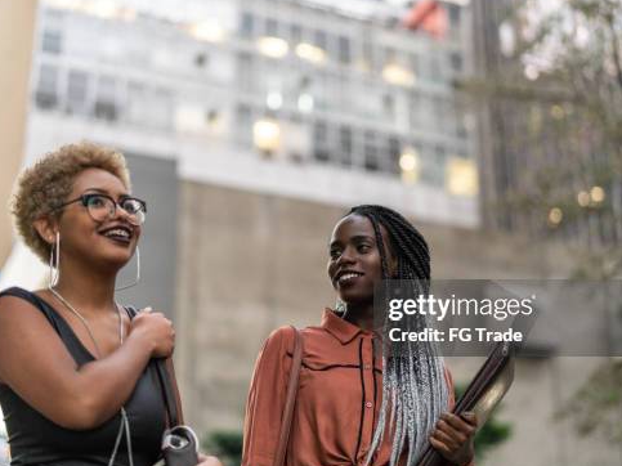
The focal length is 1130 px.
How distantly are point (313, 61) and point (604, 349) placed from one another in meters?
46.1

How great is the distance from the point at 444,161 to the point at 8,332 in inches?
1943

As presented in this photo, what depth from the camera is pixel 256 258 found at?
32.3 m

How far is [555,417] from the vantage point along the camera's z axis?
1948 centimetres

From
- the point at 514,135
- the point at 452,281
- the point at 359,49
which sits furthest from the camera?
the point at 359,49

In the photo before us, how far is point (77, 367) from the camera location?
3.27 metres

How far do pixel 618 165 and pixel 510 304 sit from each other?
15593 mm

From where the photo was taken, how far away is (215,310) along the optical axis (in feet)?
103

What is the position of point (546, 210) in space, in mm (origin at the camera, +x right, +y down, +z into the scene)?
(4098, -392, 19717)

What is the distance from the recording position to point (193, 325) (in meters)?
30.7

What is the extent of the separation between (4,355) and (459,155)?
4997 centimetres

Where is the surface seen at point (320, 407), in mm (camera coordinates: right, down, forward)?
(31, 602, 3908)

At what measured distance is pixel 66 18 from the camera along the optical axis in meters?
45.8

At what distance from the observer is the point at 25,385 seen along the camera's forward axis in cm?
321

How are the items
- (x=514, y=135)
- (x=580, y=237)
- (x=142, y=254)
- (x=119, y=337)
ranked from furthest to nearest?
1. (x=580, y=237)
2. (x=514, y=135)
3. (x=142, y=254)
4. (x=119, y=337)

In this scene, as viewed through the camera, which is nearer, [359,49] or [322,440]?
[322,440]

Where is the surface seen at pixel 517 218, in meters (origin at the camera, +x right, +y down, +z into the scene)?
(8.55, -0.61, 47.03)

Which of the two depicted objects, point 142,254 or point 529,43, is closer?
point 142,254

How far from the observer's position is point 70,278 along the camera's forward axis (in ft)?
11.9

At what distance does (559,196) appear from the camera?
64.1 feet

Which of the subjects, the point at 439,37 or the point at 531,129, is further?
the point at 439,37

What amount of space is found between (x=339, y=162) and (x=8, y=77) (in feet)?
50.5

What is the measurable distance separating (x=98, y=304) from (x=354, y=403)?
950mm
